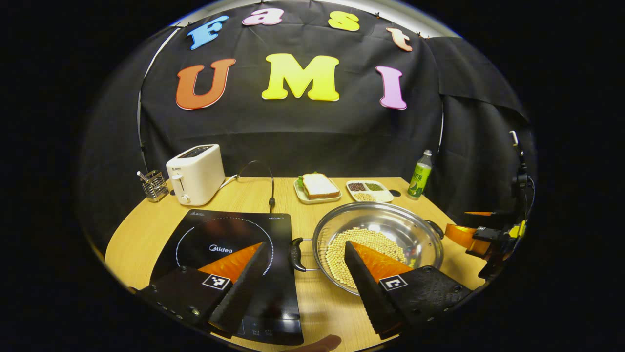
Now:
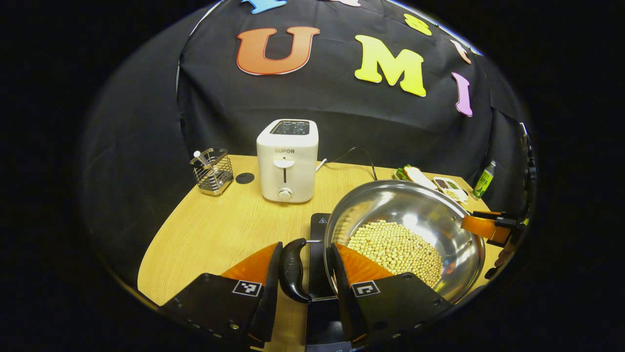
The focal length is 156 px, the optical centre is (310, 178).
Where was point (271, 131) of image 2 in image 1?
[182, 155]
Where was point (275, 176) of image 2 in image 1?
[176, 186]
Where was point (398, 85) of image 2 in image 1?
[306, 95]
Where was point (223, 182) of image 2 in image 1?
[161, 193]
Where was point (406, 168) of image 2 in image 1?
[306, 176]
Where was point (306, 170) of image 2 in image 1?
[193, 182]
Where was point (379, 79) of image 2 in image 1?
[284, 95]
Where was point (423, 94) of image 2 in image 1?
[335, 98]
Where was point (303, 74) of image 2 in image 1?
[221, 104]
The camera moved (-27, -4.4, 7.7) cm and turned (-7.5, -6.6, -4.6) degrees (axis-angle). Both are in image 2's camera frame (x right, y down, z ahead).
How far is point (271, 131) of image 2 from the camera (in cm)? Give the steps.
Same point in image 1: (182, 155)
Lens distortion: too large to triangulate
Estimated depth ≈ 29.0 cm
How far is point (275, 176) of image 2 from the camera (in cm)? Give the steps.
Same point in image 1: (176, 186)
Lens distortion: too large to triangulate
Estimated depth ≈ 28.6 cm
